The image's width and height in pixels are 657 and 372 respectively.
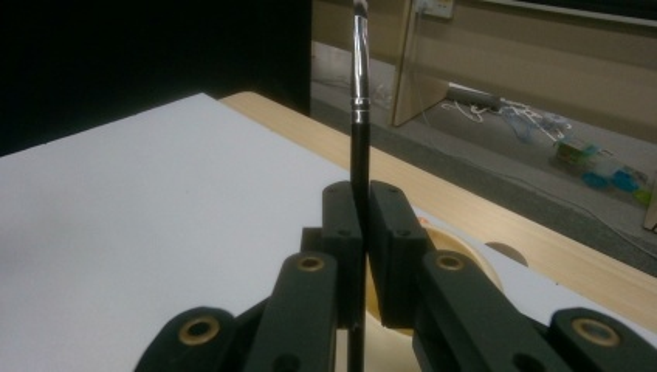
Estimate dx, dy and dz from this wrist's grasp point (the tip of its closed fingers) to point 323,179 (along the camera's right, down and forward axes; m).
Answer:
(-0.015, -0.015, 0.312)

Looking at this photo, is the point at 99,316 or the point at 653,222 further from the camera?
the point at 653,222

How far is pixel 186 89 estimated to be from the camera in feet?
3.502

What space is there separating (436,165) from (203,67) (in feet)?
3.913

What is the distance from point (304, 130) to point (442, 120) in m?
1.749

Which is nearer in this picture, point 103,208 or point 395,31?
point 103,208

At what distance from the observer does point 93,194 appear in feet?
1.276

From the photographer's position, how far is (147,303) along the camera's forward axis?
0.284 m

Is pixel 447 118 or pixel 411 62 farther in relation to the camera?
pixel 447 118

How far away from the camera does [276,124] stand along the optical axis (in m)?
0.573

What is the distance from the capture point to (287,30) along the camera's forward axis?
1286 mm

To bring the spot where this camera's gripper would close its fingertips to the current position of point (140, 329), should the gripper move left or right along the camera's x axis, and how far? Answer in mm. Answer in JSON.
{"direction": "left", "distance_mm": 158}

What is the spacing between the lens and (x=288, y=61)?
4.466 feet

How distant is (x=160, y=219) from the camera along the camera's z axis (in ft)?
1.186

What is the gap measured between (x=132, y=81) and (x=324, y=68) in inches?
79.39

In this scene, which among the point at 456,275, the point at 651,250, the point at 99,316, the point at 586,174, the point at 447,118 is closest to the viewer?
the point at 456,275

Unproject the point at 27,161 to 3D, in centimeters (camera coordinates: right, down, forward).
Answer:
(-39.1, -3.1, 43.4)

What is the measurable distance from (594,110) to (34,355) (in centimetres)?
176.4

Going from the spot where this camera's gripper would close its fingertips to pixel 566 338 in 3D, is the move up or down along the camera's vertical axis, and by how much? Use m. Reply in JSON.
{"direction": "down", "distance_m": 0.018}

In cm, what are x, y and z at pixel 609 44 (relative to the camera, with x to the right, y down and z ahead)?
(104.7, -52.6, 124.3)

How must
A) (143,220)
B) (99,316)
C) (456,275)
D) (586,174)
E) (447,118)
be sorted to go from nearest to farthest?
(456,275), (99,316), (143,220), (586,174), (447,118)

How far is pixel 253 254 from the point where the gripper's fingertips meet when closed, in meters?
0.238

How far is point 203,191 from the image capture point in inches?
15.75

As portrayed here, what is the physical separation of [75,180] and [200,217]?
181 mm

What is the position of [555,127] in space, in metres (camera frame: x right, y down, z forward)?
(1.398, -0.356, 2.054)

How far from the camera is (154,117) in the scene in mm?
540

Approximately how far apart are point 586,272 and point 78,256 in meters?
0.507
